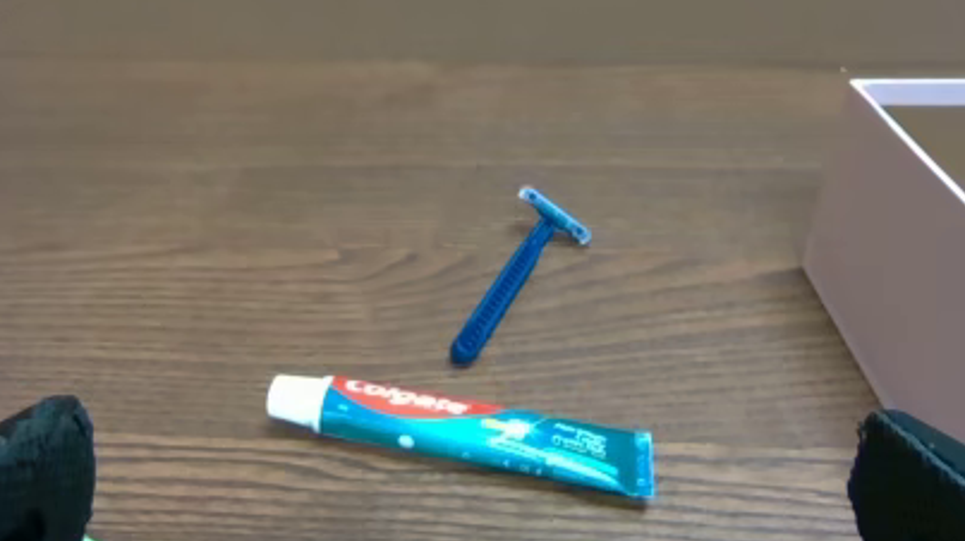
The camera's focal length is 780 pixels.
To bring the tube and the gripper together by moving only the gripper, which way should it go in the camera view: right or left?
left

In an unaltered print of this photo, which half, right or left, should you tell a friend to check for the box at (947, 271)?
right

